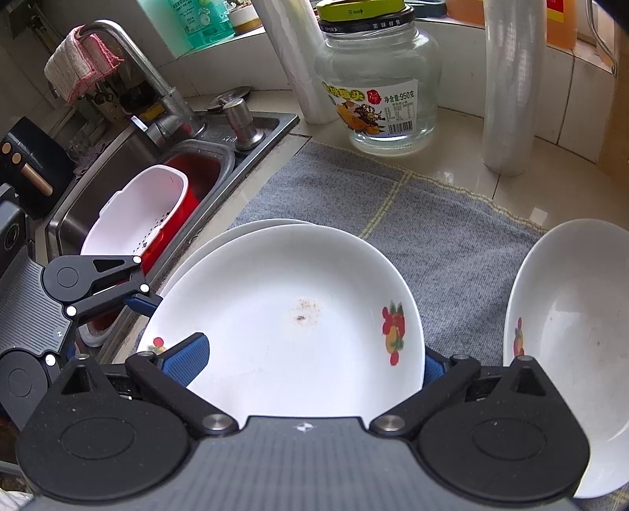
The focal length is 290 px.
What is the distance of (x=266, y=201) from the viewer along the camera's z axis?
10.88 inches

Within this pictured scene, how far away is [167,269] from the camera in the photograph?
0.283 meters

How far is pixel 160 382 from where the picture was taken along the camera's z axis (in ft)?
0.236

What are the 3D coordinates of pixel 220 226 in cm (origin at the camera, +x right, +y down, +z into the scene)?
(-8.6, -4.4, 28.7)

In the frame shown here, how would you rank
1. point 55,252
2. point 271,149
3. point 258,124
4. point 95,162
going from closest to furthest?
point 271,149 < point 258,124 < point 55,252 < point 95,162

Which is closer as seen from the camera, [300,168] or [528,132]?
[528,132]

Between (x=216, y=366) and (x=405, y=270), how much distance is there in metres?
0.142

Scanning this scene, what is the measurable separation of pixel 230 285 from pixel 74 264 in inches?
5.01

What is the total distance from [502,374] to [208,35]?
2.058 feet

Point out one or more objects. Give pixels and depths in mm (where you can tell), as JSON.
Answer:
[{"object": "top plate", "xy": [283, 326], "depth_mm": 172}, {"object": "white bowl", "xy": [569, 334]}, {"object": "glass jar", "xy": [377, 82]}, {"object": "mat", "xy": [432, 235], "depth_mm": 204}, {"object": "sink", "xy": [98, 186], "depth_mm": 639}, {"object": "white-and-red colander", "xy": [142, 212], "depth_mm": 441}]

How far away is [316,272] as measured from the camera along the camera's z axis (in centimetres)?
16.9

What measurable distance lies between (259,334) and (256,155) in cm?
22.4

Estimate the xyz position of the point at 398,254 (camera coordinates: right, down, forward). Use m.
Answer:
(0.068, -0.010, 0.205)

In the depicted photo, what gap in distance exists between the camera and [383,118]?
220mm

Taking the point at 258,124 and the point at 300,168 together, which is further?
the point at 258,124

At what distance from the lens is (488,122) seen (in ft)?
0.621

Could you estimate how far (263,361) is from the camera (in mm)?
165

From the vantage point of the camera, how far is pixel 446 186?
218 millimetres
